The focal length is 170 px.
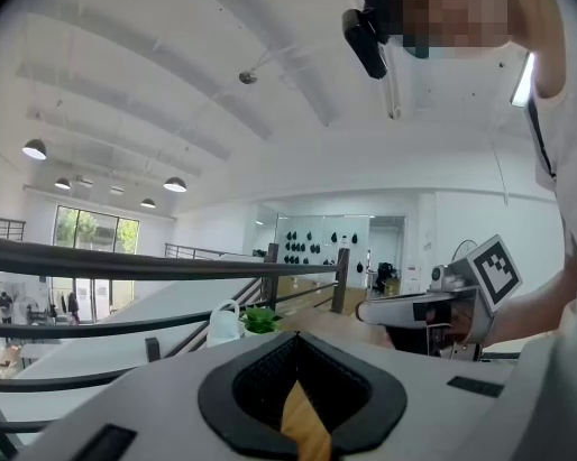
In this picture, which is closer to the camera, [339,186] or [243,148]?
[339,186]

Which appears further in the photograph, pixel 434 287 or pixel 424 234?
pixel 424 234

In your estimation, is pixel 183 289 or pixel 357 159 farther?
pixel 357 159

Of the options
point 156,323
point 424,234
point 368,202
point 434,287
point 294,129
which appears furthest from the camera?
point 368,202

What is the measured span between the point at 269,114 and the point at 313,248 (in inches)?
139.80

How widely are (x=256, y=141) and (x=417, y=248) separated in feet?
14.831

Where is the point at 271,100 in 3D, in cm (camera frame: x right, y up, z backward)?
(-34.1, 243.5, -278.9)

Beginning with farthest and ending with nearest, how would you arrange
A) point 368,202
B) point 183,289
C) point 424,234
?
1. point 368,202
2. point 424,234
3. point 183,289

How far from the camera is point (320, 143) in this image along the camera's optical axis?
310.7cm

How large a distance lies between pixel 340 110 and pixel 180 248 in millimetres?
6297

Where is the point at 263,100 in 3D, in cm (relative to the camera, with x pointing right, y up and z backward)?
(-48.9, 245.6, -280.6)

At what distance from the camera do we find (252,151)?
4.142 meters

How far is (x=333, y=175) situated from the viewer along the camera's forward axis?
110.80 inches

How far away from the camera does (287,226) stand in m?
5.511

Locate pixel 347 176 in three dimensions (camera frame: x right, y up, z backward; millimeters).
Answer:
(965, 907, -2679)

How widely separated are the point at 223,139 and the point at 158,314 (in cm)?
400.7

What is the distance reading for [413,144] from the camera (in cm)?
218.0

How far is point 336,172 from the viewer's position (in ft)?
9.217

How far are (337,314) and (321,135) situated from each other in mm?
3267

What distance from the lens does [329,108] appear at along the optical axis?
275.6 cm

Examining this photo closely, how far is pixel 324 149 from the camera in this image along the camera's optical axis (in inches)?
119.08

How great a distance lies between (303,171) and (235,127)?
1.951 m

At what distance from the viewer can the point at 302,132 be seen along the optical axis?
3.408m
